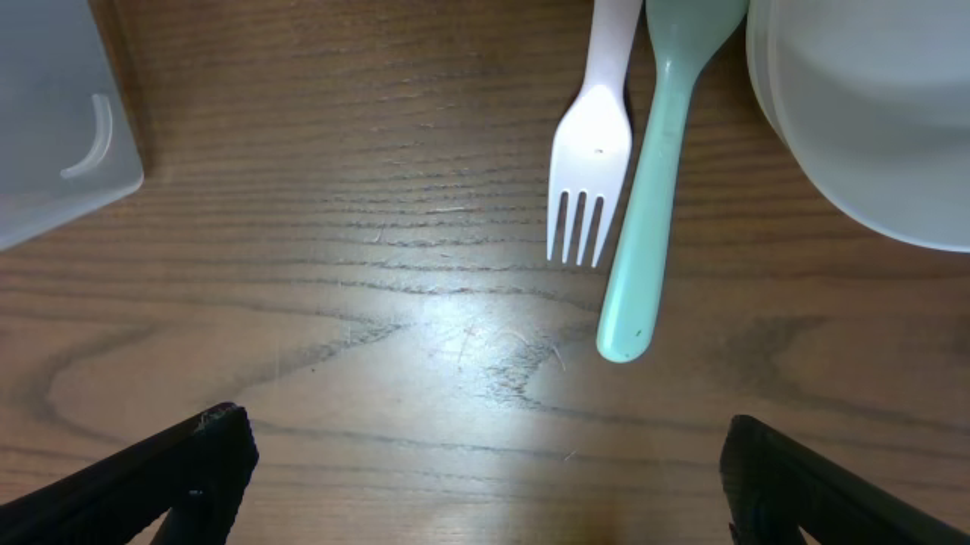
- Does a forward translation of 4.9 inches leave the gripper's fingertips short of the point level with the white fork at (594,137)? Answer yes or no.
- no
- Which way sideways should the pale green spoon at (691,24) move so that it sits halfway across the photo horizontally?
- left
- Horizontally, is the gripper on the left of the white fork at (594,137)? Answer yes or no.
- yes
